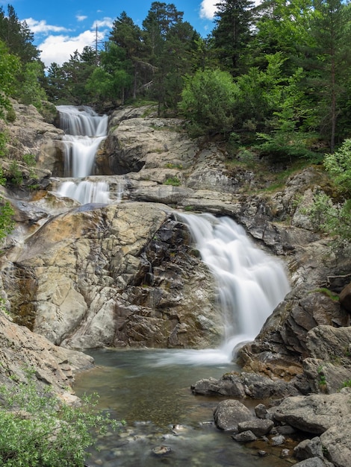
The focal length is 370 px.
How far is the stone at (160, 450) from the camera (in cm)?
647.7
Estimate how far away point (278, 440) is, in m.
6.754
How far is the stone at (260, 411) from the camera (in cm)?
777.3
